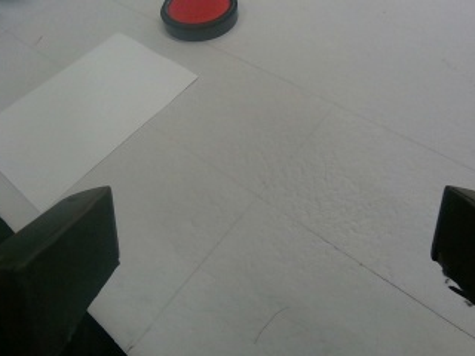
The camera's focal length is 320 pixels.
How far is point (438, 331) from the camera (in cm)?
15.3
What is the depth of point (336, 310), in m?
0.16
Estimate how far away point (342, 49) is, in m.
0.26
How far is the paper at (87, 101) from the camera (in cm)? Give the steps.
Physical size ≈ 14.7 cm
Edge pixels: (4, 174), (149, 49)
Apparent size = √((149 - 4)² + (174 - 49)²) = 191 px
Depth = focal length × physical size / apparent size = 320 × 14.7 / 191 = 24.6 cm
